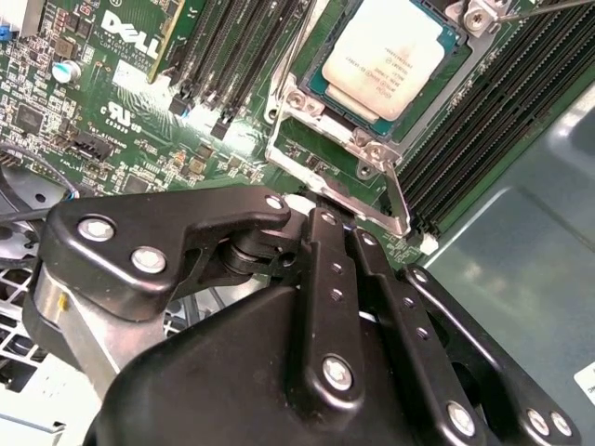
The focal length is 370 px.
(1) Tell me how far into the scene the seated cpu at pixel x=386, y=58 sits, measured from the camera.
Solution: approx. 159 mm
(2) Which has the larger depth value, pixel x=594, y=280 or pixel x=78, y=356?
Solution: pixel x=594, y=280
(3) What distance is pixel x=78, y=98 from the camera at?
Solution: approx. 176 mm
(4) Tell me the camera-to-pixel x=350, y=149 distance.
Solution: approx. 184 mm
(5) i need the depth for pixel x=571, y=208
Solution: approx. 154 mm
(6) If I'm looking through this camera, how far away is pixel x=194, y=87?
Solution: approx. 166 mm
